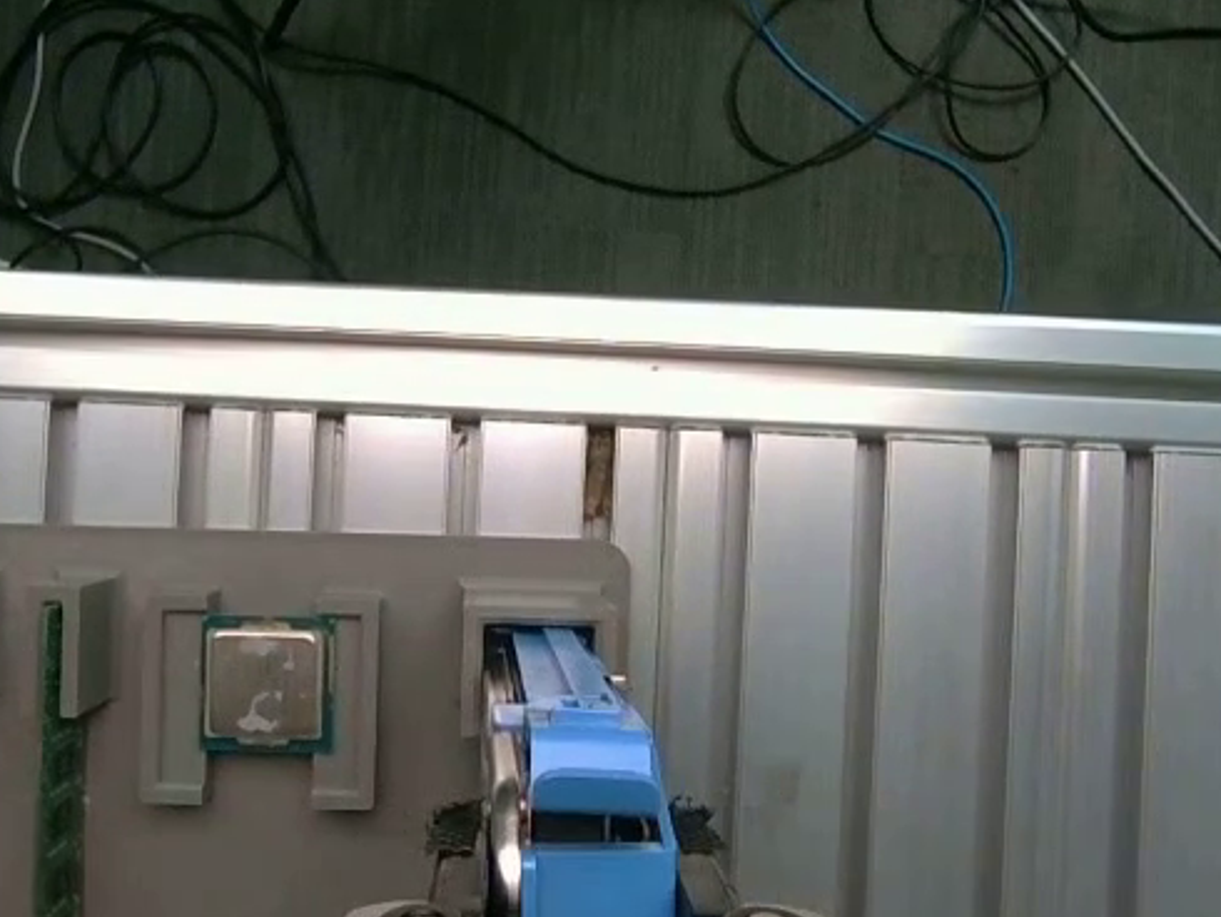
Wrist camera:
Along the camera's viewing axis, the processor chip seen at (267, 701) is 26.9 centimeters out.
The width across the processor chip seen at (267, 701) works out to 3.4 centimeters.
